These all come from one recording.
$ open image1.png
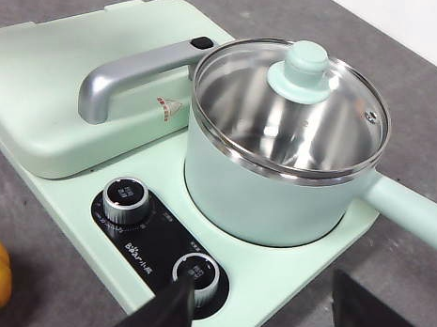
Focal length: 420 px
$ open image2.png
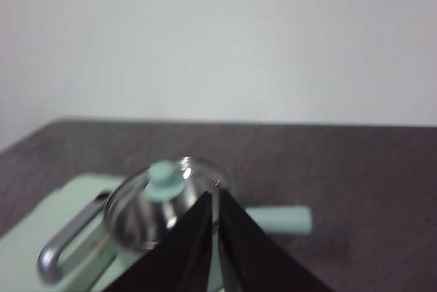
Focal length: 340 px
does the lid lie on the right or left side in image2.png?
left
